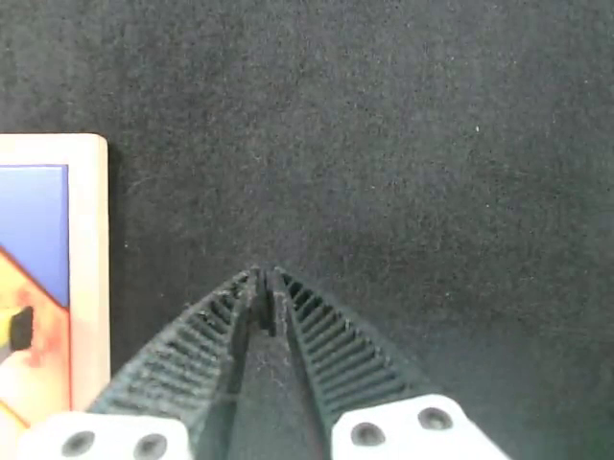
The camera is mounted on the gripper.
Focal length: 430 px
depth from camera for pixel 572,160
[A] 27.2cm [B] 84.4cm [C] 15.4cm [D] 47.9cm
C

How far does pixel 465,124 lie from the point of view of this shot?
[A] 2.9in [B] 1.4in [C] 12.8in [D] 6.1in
D

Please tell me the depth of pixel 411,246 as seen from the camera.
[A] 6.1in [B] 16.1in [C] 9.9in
A

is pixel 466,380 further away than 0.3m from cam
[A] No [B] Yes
A

